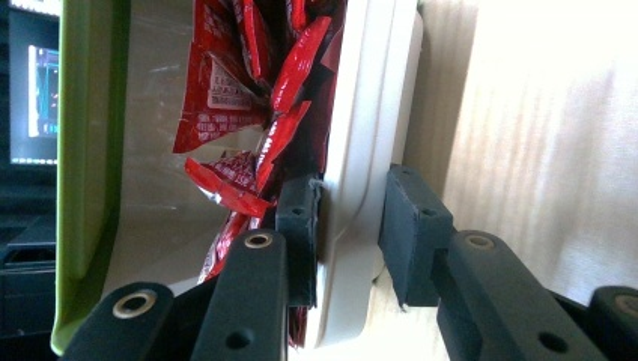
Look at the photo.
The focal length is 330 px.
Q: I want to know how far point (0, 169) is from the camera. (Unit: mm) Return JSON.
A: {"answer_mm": 1121}
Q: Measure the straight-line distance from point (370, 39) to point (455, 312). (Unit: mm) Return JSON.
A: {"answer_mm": 69}
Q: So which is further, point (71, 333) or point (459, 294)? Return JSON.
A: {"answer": "point (71, 333)"}
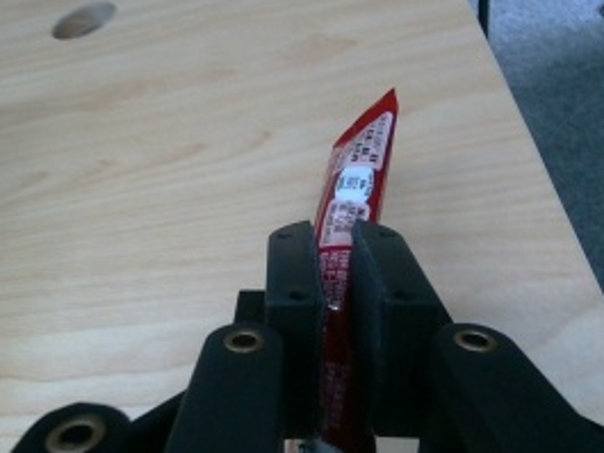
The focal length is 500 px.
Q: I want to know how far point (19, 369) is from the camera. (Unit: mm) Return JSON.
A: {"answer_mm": 176}
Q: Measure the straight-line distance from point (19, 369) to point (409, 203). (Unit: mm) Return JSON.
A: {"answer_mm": 158}
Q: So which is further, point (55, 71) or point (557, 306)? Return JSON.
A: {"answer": "point (55, 71)"}
